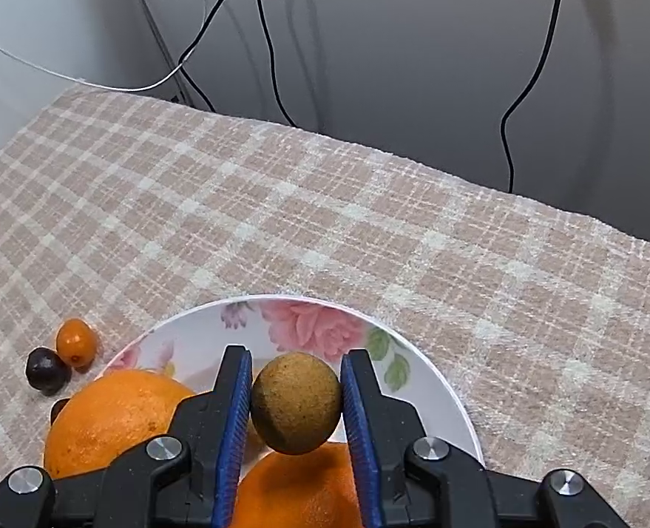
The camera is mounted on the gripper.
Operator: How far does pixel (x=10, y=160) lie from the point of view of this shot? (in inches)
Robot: Around 15.2in.
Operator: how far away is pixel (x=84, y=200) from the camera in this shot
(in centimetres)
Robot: Around 31.8cm.
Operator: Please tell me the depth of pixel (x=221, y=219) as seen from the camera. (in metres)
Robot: Around 0.277m.
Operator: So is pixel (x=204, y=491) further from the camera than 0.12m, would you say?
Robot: No.
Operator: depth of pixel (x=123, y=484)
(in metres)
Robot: Around 0.066m.
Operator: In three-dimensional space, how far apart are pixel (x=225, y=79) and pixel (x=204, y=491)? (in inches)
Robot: Around 22.1in.
